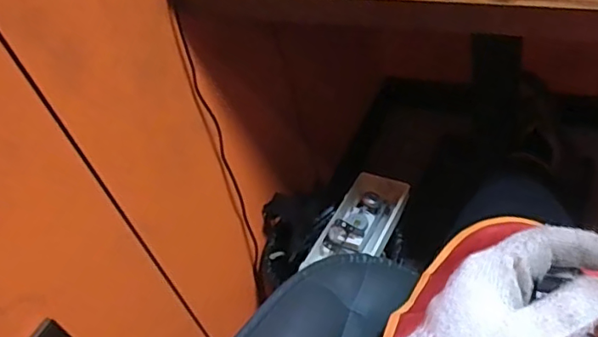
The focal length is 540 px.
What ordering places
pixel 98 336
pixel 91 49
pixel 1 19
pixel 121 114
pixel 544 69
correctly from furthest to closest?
pixel 544 69 → pixel 98 336 → pixel 121 114 → pixel 91 49 → pixel 1 19

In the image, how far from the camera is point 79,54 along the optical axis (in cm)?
62.1

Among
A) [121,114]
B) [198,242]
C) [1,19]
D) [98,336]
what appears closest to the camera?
[1,19]

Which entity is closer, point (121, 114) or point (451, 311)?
point (451, 311)

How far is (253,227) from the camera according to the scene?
99.3 cm

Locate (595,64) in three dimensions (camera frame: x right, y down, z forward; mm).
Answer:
(693, -242, 1151)

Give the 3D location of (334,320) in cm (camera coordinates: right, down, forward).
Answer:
(3.9, 15.2, 55.9)

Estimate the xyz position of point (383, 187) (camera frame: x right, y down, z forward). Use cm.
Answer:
(15.9, 3.5, 99.5)

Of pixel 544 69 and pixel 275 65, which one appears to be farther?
pixel 544 69

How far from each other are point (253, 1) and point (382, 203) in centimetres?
41.5

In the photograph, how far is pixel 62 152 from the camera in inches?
26.43

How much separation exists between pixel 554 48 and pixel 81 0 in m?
1.011

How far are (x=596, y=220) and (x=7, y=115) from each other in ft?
3.642

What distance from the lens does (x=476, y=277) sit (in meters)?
0.306

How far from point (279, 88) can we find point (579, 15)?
28.02 inches

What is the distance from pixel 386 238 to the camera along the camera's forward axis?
0.946 meters

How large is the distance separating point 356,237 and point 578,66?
71.3 centimetres

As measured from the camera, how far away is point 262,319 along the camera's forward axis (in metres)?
0.526

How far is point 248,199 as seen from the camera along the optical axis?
95.8cm

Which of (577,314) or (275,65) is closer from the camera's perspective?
(577,314)

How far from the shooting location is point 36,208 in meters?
0.669

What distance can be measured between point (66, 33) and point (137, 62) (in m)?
0.106

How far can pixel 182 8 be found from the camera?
71.0cm
